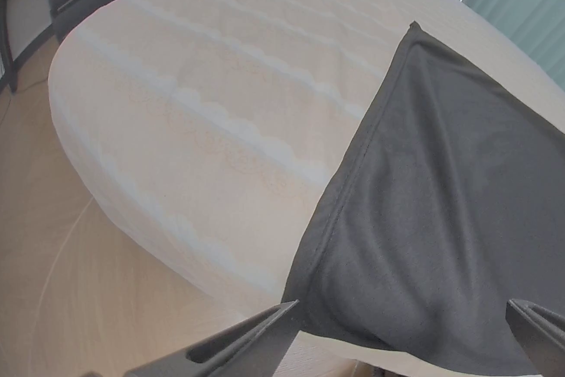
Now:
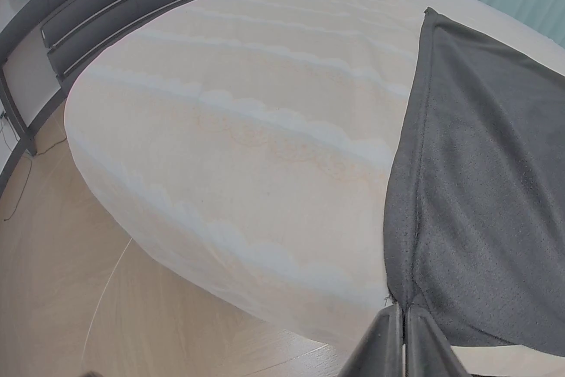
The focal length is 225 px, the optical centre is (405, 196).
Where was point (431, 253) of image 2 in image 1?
[342, 269]
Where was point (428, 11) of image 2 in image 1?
[413, 25]
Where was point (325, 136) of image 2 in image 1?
[274, 152]
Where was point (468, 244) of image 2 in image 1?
[376, 266]
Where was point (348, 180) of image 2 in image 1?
[286, 196]
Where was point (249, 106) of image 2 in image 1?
[214, 112]
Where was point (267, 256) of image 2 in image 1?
[213, 250]
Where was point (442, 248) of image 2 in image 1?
[352, 266]
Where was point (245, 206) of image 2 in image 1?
[199, 207]
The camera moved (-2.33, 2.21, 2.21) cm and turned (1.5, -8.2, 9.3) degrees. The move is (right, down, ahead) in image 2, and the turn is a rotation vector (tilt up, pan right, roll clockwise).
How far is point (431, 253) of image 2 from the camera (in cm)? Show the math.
Match in image 1: (342, 269)
Lens distortion: small
Without the rotation = (342, 269) rotated by (-1.5, 8.2, -9.3) degrees = (388, 280)
Disparity in x = 388 − 431 = -43 px
Pixels from centre = 388 − 405 = -17 px
Depth = (focal length × move right − pixels from centre × move ahead) ÷ disparity = (225 × (-2.33) − (-17) × 2.21) ÷ (-43) = (-524.25 − (-37.57)) ÷ (-43) = -486.68 ÷ (-43) = 11.3 cm
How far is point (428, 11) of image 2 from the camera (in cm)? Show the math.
Match in image 1: (413, 25)
Lens distortion: too large to triangulate
Depth by eye ≈ 29.3 cm
